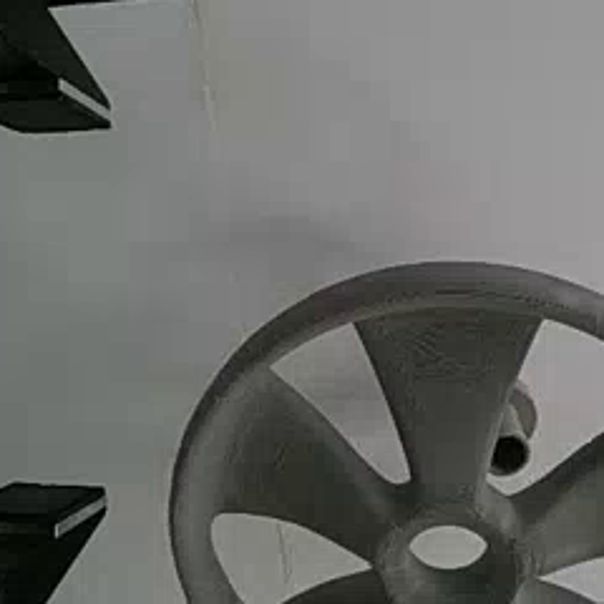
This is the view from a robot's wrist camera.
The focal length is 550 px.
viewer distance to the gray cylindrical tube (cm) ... 41.1
